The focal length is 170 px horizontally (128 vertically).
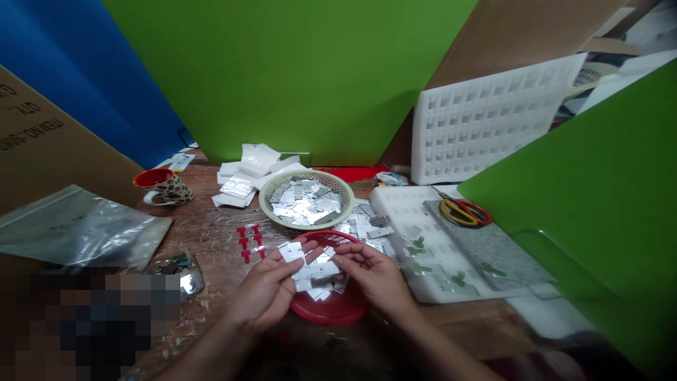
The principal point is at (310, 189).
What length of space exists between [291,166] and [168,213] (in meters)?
0.385

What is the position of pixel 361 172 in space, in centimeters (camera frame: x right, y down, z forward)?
(19.4, -8.6, 63.7)

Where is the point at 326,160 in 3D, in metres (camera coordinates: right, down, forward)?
(0.061, -0.142, 0.627)

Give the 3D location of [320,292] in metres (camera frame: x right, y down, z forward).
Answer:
(0.020, 0.272, 0.330)

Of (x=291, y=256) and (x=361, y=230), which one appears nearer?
(x=291, y=256)

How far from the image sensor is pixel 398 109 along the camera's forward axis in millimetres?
453

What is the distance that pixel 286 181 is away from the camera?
0.483m

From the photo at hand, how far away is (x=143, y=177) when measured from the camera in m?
0.391

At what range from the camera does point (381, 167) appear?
26.04 inches

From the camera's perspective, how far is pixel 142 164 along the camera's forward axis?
0.532 meters

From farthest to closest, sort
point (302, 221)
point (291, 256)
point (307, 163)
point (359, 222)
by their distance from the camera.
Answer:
point (307, 163), point (359, 222), point (302, 221), point (291, 256)

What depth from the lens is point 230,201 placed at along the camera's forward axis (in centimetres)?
46.4

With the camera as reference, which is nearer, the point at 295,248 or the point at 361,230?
the point at 295,248

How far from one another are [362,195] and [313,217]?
219 mm

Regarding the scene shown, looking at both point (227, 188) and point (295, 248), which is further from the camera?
point (227, 188)

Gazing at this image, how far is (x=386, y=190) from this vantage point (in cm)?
48.6

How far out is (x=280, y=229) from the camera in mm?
435

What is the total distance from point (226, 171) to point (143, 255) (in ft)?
1.056

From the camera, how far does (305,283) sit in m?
0.242

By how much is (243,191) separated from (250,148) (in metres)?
0.177

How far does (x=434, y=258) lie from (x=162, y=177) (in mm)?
680

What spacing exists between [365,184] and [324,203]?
22.3cm

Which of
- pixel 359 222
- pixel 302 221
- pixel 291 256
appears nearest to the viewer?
pixel 291 256
